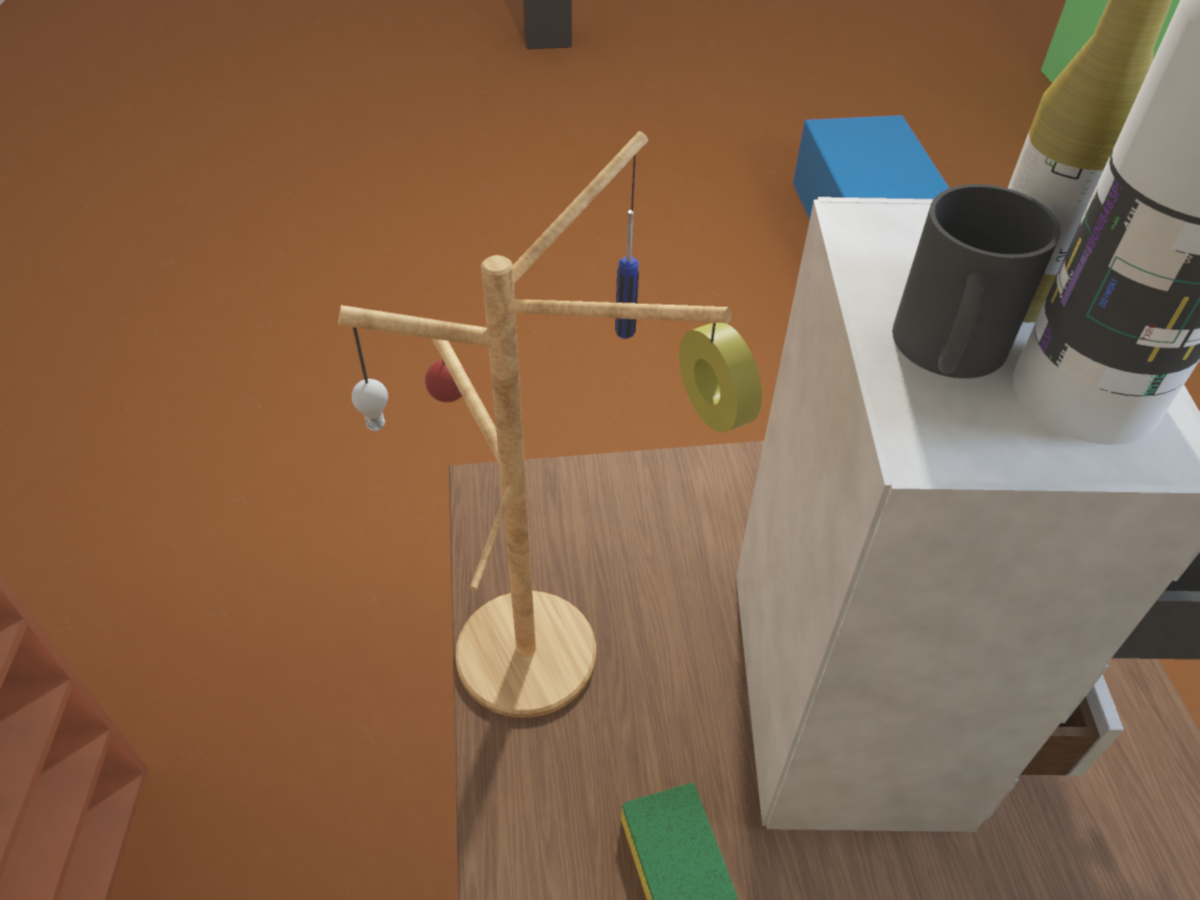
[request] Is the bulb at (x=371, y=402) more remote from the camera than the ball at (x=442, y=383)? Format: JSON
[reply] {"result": false}
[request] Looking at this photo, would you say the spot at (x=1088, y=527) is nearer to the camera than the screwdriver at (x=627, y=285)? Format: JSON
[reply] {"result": true}
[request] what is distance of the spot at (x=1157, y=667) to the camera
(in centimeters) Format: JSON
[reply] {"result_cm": 104.2}
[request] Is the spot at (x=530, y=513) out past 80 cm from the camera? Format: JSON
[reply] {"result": true}
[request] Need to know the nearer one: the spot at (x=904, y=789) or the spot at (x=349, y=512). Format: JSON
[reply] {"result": "spot at (x=904, y=789)"}
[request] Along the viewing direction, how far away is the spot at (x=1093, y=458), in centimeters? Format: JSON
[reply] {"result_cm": 56.9}
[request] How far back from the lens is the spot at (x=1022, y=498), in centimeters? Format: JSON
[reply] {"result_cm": 55.6}
